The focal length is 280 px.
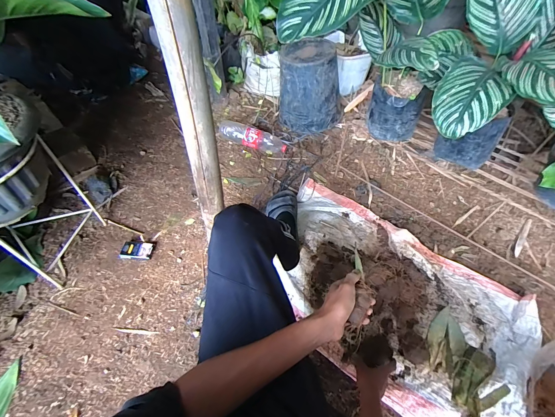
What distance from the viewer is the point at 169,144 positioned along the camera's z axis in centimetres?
133.9

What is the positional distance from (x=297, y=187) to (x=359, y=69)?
77.0 cm

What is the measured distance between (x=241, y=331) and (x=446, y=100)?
62.8 cm

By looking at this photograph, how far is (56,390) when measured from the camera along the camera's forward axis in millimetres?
698

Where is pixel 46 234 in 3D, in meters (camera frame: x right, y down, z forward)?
(-0.774, 0.086, 0.951)

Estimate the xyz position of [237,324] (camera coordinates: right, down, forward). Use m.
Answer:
(-0.062, 0.181, 0.443)

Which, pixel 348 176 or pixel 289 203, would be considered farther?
pixel 348 176

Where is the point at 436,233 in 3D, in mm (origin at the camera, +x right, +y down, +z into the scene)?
(561, 88, 1003)

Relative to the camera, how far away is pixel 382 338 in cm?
78.4

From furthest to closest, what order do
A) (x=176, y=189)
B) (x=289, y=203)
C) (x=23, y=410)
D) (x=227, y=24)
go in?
(x=227, y=24)
(x=176, y=189)
(x=289, y=203)
(x=23, y=410)

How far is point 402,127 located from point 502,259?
0.554 metres

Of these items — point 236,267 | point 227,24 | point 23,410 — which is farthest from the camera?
point 227,24

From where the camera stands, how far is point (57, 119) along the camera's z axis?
4.064ft

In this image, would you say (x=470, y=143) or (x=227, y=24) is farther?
(x=227, y=24)

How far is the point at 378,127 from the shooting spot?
2.882ft

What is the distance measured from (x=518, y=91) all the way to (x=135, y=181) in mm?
1230

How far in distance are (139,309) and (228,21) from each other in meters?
1.734

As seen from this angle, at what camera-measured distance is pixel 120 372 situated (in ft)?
2.413

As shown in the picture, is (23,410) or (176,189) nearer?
(23,410)

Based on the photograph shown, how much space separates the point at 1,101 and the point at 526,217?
1641 mm

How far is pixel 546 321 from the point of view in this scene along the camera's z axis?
2.761 feet

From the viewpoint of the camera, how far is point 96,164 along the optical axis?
1.181 m

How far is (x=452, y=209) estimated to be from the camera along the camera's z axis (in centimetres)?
110.3
